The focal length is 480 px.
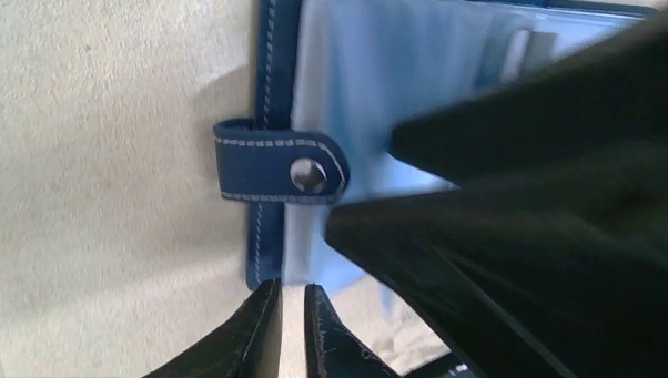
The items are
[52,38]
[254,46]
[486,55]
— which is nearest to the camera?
[52,38]

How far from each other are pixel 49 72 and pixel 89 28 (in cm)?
1.5

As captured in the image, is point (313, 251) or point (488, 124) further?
point (313, 251)

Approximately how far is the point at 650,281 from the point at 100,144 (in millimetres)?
130

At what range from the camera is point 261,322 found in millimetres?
105

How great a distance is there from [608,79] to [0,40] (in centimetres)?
14.0

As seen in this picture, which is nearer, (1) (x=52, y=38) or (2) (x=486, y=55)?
(1) (x=52, y=38)

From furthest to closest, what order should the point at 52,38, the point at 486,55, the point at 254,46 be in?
the point at 486,55
the point at 254,46
the point at 52,38

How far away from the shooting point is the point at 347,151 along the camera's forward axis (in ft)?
0.471

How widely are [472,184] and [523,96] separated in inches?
1.50

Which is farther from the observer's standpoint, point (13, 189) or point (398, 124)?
point (398, 124)

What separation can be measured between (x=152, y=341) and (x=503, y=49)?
15.8 cm

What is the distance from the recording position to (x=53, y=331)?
0.487ft

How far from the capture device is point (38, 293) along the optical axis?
5.54 inches

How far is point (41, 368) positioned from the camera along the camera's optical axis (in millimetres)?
152

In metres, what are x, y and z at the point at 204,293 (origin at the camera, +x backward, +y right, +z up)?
(-0.166, -0.046, -0.037)

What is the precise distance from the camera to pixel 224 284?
0.168 metres

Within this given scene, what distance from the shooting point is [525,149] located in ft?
0.428

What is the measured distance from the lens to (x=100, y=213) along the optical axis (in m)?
0.138

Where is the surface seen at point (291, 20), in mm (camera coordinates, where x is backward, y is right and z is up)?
(-132, -12, 46)

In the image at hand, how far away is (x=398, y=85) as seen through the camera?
5.74 inches

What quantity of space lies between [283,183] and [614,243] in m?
0.079

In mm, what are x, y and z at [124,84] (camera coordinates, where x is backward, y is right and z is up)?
(-126, -56, 28)
